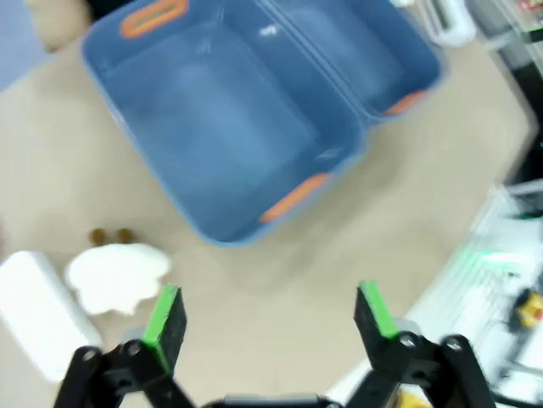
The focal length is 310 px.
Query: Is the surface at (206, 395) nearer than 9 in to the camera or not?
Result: no
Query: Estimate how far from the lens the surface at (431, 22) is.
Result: 49.0 cm
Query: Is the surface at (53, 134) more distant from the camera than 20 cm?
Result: yes
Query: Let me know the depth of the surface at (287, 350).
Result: 35.0 cm
